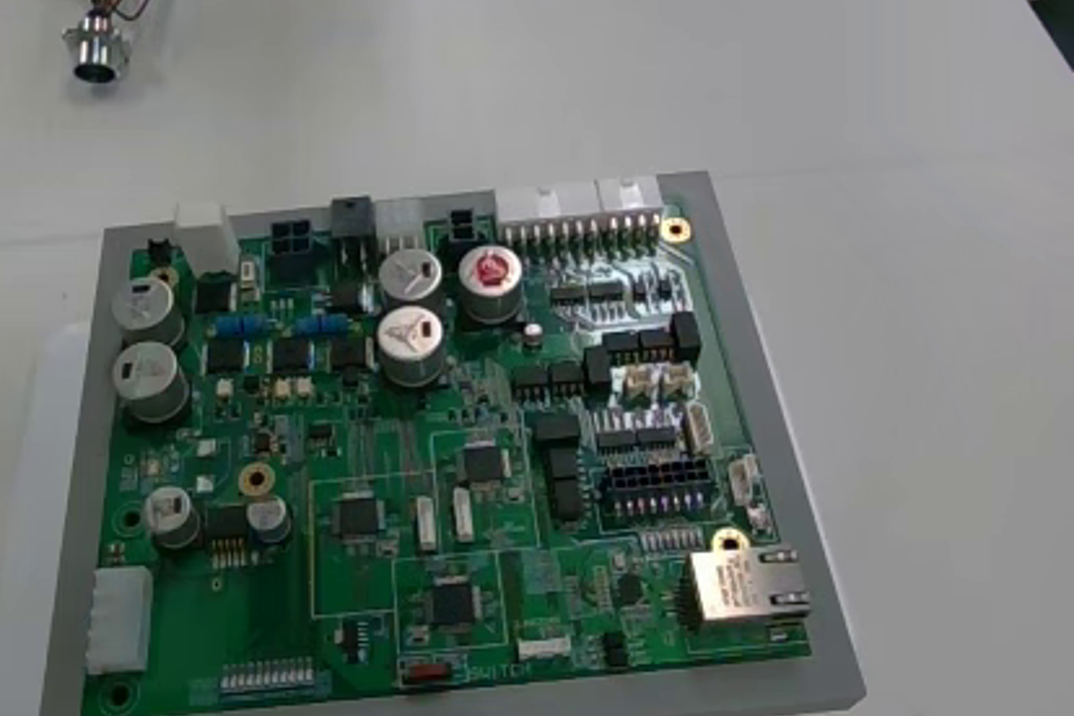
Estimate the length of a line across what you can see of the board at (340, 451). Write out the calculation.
True size ≈ 17.3 cm
Edges: (108, 473), (743, 414)
Size in the image = √((743 − 108)² + (473 − 414)²) = 638 px
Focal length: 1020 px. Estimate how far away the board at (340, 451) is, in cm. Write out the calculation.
Distance from the camera = focal length × true size / size in the image = 1020 × 17.3 / 638 = 27.7 cm
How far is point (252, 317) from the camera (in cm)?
30.0
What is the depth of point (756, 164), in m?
0.51
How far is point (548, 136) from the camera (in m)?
0.53
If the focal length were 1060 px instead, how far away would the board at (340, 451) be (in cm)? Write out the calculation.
Distance from the camera = focal length × true size / size in the image = 1060 × 17.3 / 638 = 28.7 cm
